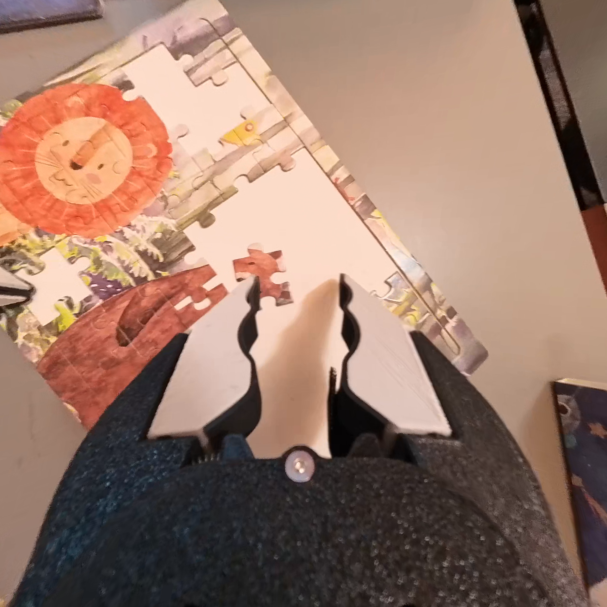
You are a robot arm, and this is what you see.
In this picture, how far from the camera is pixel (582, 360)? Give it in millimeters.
Looks like 175mm.
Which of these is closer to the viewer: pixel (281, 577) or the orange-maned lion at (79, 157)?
Pixel (281, 577), I think.
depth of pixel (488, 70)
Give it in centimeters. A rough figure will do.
The depth is 18cm.
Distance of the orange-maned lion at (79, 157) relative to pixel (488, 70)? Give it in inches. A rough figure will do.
approx 11in
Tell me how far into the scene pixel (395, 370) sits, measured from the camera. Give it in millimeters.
77mm from the camera.
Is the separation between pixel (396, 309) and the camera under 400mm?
Yes.
